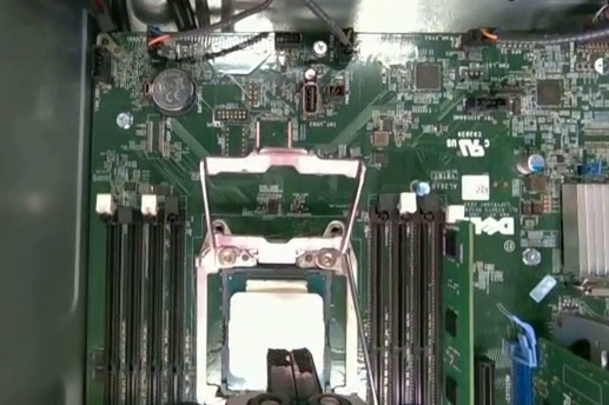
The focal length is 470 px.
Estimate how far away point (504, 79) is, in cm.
22.2
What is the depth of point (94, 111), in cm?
22.7
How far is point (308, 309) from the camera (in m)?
0.212
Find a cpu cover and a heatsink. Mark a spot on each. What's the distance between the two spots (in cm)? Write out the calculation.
Cpu cover: pixel (282, 163), depth: about 22.3 cm
Heatsink: pixel (596, 227), depth: about 20.7 cm
Difference in the image plane: about 14.3 cm
Depth difference = 22.3 - 20.7 = 1.6 cm
Total distance = sqrt(difference in the image plane^2 + depth difference^2) = sqrt(14.3^2 + 1.6^2) = 14.4 cm
